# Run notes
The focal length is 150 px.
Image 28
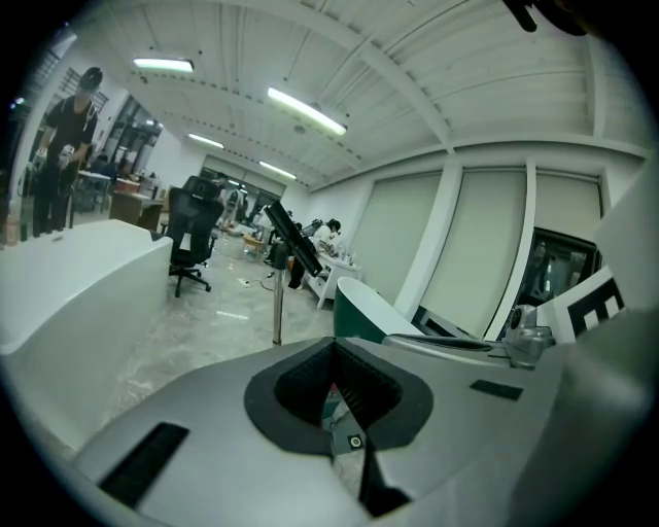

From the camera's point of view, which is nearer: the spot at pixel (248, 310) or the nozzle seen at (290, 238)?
nozzle seen at (290, 238)
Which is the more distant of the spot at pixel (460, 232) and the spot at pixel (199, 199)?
spot at pixel (460, 232)
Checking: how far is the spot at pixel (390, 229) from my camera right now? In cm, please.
240
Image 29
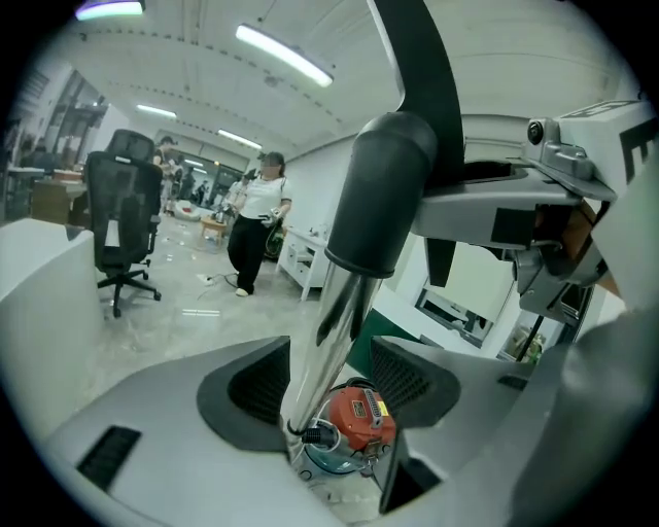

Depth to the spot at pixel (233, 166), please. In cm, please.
400
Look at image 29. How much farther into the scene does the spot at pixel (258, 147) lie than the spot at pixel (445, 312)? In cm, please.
168
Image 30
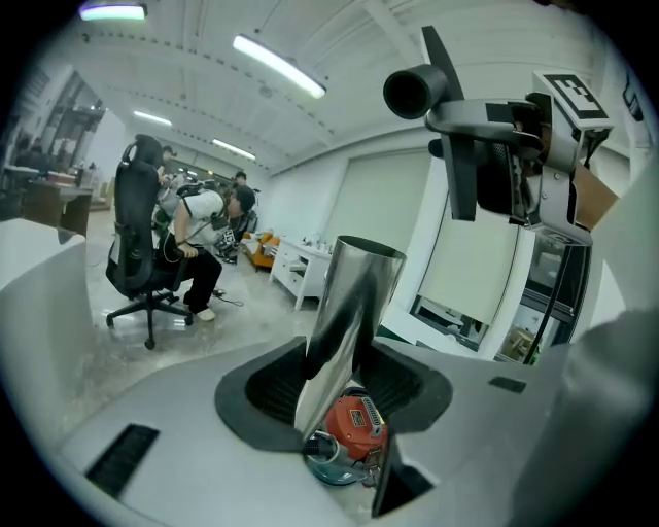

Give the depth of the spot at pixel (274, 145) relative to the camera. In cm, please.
345
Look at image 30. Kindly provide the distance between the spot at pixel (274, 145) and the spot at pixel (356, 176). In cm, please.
272
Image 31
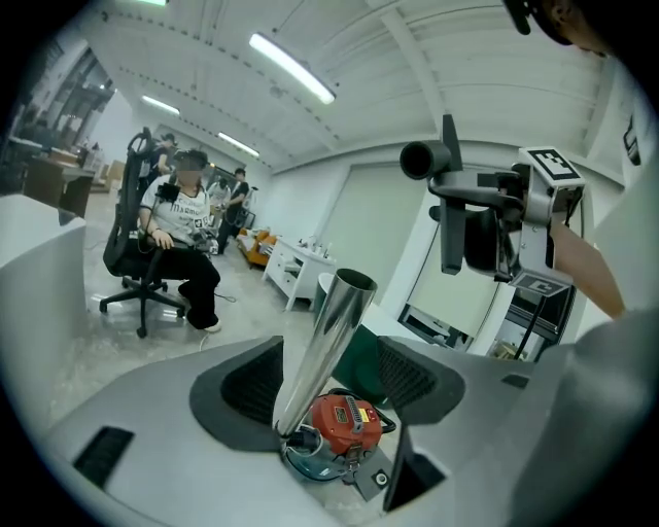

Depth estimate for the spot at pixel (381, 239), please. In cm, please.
201
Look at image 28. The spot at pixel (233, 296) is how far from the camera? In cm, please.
164
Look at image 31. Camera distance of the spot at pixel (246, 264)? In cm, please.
283
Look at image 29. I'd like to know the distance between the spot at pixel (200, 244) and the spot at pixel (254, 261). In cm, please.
173
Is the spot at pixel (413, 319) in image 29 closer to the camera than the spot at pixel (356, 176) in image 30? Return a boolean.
true
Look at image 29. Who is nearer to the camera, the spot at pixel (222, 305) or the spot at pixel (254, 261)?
spot at pixel (222, 305)
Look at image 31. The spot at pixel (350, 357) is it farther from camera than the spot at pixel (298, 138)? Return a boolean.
false
